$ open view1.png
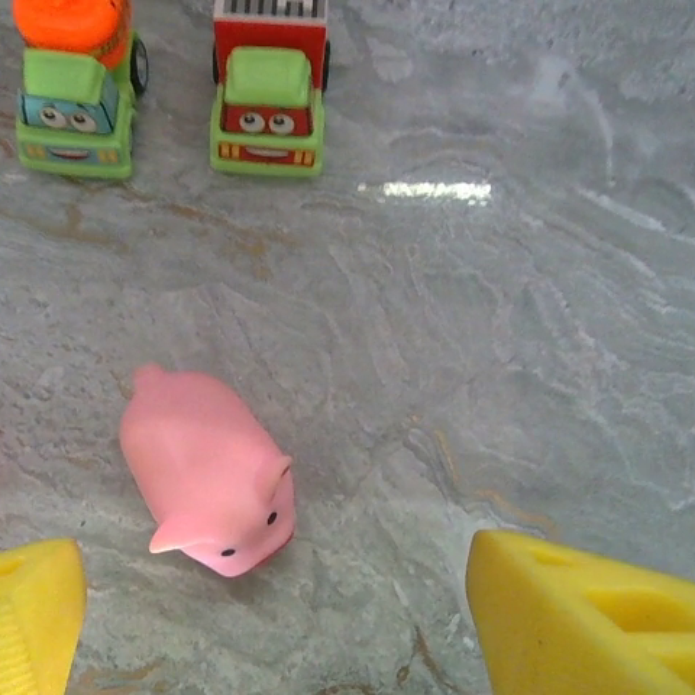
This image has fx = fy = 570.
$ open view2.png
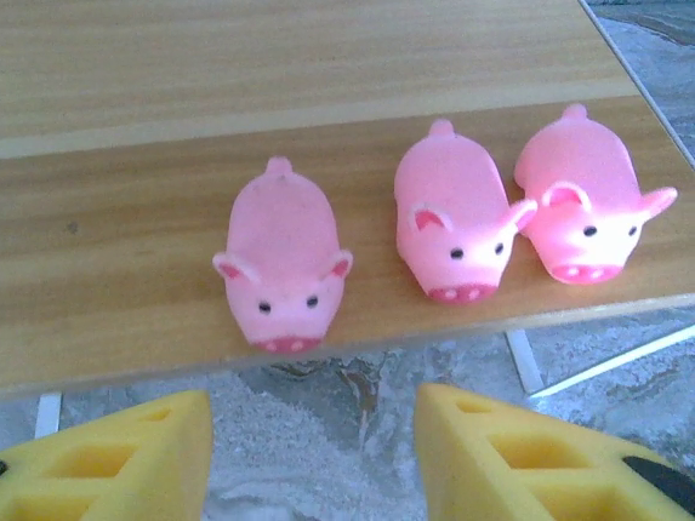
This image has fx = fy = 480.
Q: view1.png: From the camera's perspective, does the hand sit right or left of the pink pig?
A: right
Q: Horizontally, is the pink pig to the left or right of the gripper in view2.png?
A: right
